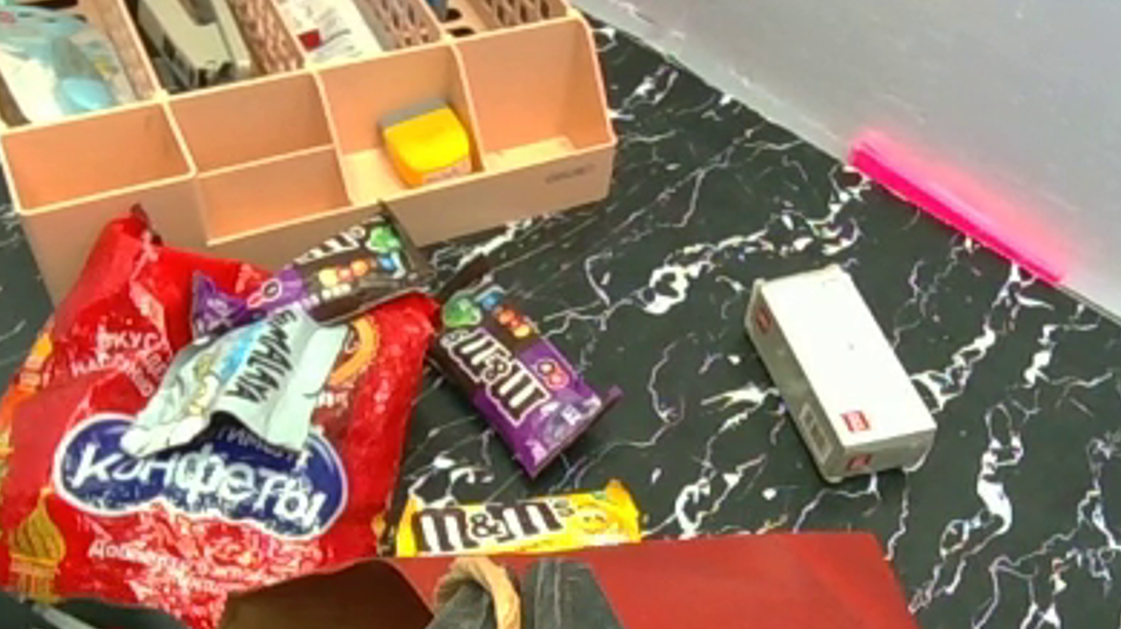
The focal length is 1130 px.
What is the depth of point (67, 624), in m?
0.281
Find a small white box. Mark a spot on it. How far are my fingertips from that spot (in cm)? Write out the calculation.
Where the fingertips would meet: at (523, 581), depth ≈ 14.9 cm
Small white box: at (855, 406), depth ≈ 57.3 cm
Forward = object depth - fingertip depth = 57.3 - 14.9 = 42.4 cm
Right of the fingertips ≈ 14.5 cm
Down from the fingertips ≈ -4.1 cm
Straight-line distance = sqrt(forward^2 + right^2 + down^2) = sqrt(42.4^2 + 14.5^2 + (-4.1)^2) = 45.0 cm
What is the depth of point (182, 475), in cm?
46.3
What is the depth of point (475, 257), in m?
0.630
